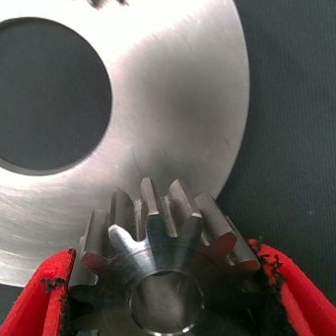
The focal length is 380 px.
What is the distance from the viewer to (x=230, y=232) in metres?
0.079

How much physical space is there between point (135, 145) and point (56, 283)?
0.060 m

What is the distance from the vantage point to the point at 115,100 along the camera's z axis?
122 mm

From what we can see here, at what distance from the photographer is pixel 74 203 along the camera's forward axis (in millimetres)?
130

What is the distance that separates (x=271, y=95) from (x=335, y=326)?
0.270 ft

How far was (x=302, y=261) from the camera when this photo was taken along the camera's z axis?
0.154 meters

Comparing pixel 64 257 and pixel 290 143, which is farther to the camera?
pixel 290 143

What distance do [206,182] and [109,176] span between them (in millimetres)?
34

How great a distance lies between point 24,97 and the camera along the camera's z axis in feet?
0.404

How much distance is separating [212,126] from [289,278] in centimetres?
6.2

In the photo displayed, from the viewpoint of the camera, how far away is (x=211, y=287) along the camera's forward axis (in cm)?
8.1

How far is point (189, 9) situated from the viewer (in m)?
0.117

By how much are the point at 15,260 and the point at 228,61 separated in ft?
0.334

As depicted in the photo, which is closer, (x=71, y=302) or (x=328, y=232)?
(x=71, y=302)

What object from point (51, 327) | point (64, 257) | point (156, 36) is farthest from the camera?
point (156, 36)

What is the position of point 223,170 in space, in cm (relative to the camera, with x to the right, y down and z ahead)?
(1.9, 0.1, 13.4)

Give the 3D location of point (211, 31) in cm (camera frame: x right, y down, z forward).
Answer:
(1.4, -4.3, 12.0)

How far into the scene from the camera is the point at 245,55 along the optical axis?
124mm

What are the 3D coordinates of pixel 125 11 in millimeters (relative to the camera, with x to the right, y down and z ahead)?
(-13, -48, 114)

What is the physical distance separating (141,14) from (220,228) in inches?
2.82

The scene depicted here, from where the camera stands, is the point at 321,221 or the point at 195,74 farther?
the point at 321,221

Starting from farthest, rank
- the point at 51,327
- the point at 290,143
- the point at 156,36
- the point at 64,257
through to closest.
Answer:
1. the point at 290,143
2. the point at 156,36
3. the point at 64,257
4. the point at 51,327

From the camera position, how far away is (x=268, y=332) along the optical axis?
81 mm
